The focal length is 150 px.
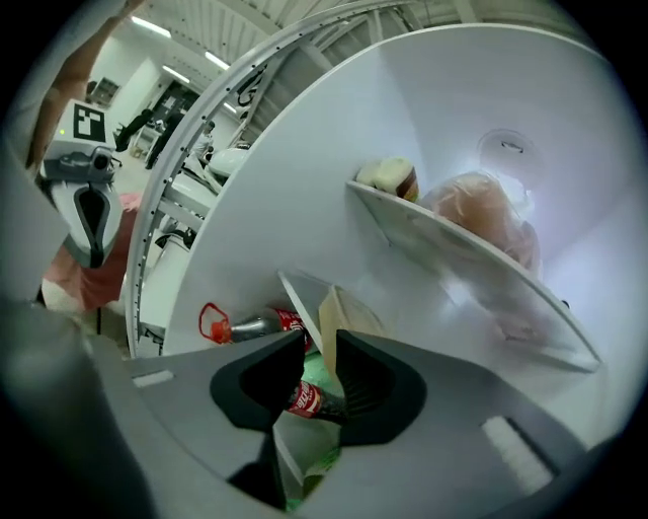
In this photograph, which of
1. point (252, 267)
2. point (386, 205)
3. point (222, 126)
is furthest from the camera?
point (222, 126)

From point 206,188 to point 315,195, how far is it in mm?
354

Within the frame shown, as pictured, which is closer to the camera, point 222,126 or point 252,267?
point 252,267

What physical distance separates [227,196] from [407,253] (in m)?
0.428

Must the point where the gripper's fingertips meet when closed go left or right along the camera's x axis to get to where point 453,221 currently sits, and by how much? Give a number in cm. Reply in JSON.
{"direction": "right", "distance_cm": 13.9}

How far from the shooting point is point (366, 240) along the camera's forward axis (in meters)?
0.364

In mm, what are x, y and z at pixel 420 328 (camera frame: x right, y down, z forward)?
(242, 183, 320)

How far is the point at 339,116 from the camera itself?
176mm

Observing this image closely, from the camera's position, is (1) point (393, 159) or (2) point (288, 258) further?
(2) point (288, 258)

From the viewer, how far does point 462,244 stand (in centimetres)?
13.5

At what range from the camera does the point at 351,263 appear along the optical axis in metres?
0.383

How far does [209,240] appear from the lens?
18.3 cm

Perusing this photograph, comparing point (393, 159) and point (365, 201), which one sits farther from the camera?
point (365, 201)

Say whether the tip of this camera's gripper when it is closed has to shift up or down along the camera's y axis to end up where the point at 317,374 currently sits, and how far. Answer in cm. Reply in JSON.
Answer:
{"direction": "down", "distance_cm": 20.8}

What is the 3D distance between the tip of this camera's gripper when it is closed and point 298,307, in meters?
0.116

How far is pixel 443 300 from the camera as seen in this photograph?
0.310m

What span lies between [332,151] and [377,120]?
0.108m

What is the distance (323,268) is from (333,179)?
182 mm

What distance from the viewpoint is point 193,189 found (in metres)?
0.275

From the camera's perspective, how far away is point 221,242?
194 mm

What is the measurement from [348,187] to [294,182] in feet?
0.331

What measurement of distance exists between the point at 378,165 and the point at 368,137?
0.207ft

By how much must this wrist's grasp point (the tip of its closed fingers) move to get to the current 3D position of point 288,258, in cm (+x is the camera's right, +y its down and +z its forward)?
(-5.6, -4.6, 16.5)

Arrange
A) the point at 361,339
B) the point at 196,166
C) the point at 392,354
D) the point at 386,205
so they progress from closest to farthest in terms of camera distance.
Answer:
the point at 392,354 → the point at 361,339 → the point at 386,205 → the point at 196,166

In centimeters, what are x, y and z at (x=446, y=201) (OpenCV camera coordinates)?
(12.8, -5.6, 12.9)

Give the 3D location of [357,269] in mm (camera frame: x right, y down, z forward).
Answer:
(96, 38, 413)

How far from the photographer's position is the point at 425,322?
1.045 ft
